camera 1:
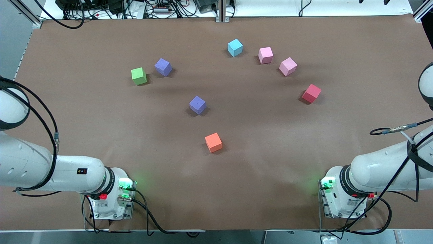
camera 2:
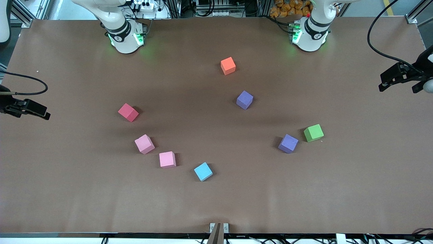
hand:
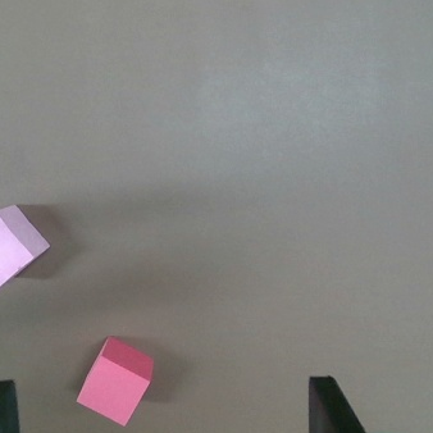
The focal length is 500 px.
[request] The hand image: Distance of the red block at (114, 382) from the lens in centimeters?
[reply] From where the picture was taken, the red block at (114, 382) is about 52.9 centimetres away.
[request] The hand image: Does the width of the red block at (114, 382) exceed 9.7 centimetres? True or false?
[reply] False
